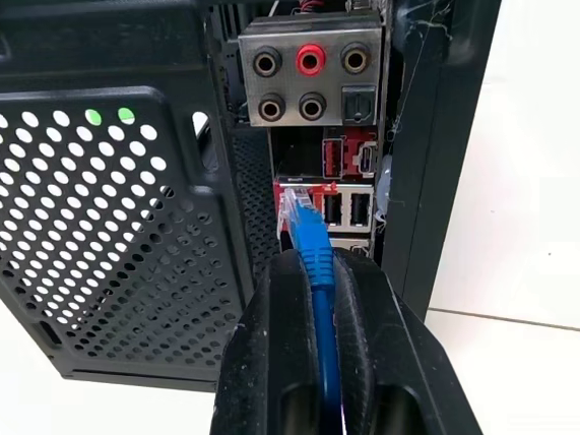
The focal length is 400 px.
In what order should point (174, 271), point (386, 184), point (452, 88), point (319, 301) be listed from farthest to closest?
point (174, 271) → point (386, 184) → point (452, 88) → point (319, 301)

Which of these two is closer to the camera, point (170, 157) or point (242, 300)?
point (170, 157)

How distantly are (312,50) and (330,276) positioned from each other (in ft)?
0.186

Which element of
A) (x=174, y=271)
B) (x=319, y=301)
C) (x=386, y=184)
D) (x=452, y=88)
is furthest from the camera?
(x=174, y=271)

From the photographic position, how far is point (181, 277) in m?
0.157

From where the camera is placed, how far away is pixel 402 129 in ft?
0.371

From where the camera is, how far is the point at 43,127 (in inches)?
4.67

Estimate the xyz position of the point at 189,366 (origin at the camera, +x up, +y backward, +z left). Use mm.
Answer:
(-75, -198, 51)

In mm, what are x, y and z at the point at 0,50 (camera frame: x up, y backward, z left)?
(45, -105, 79)

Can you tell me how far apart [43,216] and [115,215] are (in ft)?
0.095

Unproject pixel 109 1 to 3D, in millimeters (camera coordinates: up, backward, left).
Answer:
(52, -95, 44)

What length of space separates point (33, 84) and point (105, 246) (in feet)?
0.205

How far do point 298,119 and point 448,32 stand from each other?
0.141ft

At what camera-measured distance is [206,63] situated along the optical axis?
10.4 centimetres

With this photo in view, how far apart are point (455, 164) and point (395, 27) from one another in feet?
0.138

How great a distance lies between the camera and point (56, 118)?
0.116 m

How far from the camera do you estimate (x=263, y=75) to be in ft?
0.346

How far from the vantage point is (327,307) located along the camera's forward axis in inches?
3.23

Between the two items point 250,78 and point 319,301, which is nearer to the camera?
point 319,301

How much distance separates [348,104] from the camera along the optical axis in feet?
0.356

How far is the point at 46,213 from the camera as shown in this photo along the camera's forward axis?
0.141 m

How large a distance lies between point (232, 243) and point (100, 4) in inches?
3.20
